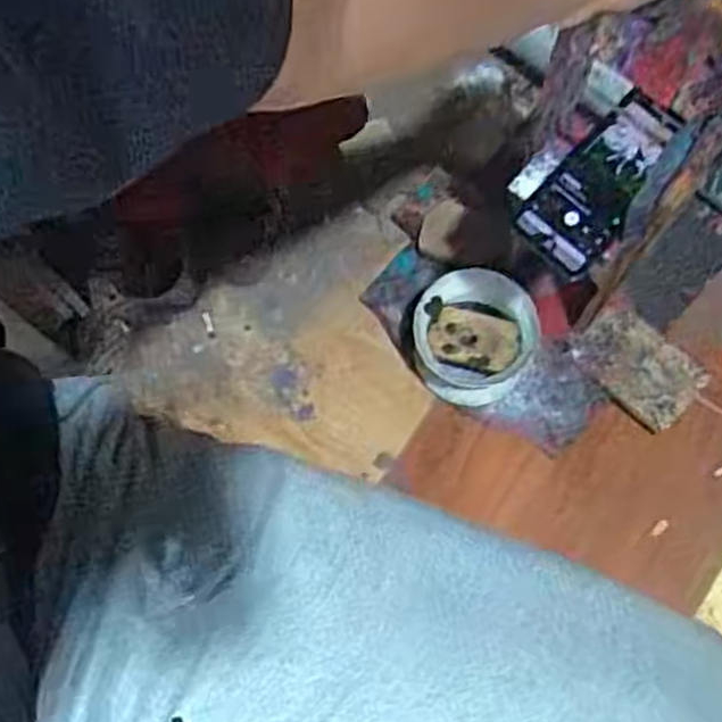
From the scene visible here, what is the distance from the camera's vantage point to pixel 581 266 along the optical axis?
26.13 inches

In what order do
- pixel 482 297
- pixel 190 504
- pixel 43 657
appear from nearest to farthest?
pixel 43 657 → pixel 190 504 → pixel 482 297

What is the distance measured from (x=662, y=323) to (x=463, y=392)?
268 millimetres

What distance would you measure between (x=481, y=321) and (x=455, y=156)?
24.0 centimetres

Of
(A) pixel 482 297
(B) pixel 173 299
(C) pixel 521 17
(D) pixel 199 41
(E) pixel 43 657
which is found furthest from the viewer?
(B) pixel 173 299

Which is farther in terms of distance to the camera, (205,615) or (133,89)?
(205,615)

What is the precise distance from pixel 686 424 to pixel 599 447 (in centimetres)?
10.6

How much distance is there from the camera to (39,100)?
0.336m

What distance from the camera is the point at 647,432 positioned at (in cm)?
99.7

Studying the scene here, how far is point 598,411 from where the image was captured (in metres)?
1.007

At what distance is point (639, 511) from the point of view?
38.86 inches

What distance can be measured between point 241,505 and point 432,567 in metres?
0.106

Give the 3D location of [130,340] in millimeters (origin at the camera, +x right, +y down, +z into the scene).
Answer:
(-290, -24, 1057)

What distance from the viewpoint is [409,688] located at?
40.7 cm

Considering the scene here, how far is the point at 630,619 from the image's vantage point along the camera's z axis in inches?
17.32

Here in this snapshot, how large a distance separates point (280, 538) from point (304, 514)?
0.019 m

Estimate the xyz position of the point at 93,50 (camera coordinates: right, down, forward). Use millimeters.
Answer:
(-100, -115, 324)

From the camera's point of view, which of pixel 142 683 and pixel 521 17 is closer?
pixel 142 683

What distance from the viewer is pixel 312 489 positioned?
44.3 cm

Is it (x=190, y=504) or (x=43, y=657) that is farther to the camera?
(x=190, y=504)

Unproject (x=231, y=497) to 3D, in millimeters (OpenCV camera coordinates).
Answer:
(-67, 71, 424)

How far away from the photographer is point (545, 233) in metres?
0.670

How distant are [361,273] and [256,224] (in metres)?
0.150
